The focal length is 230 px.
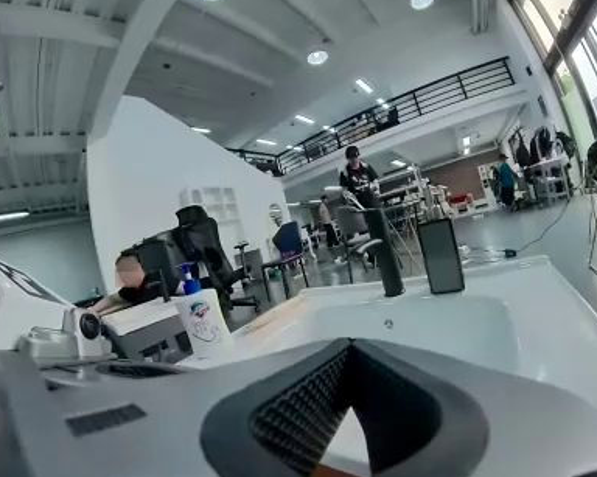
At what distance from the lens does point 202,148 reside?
4278mm

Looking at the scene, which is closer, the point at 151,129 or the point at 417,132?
the point at 151,129

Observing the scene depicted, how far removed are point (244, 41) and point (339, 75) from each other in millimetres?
2880

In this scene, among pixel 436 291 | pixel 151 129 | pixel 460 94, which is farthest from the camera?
pixel 460 94

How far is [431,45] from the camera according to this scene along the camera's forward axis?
14.287ft

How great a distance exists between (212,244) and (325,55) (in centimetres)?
535.9

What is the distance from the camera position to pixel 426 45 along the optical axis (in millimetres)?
4428

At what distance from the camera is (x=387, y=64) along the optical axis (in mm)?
5218

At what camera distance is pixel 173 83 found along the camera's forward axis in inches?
229.14

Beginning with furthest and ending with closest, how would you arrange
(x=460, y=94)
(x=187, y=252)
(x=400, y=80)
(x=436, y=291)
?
(x=400, y=80), (x=460, y=94), (x=187, y=252), (x=436, y=291)

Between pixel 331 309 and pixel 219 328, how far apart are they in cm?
22.1

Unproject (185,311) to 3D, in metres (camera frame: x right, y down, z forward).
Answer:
(-0.195, 0.124, 0.397)

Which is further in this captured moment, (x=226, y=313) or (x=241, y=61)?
(x=241, y=61)

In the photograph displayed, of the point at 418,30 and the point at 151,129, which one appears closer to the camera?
the point at 151,129

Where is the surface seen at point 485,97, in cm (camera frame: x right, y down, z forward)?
(402.9, -321.2, 364.7)

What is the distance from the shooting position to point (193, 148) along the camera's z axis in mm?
4125

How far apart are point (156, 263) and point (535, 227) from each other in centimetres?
418.8

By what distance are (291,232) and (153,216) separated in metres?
2.044

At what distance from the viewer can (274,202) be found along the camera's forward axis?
18.339ft

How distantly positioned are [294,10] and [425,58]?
11.722ft

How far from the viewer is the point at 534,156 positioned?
2.958m

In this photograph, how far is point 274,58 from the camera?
597.9 centimetres

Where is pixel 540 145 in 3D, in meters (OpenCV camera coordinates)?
(4.390, -1.746, 2.726)
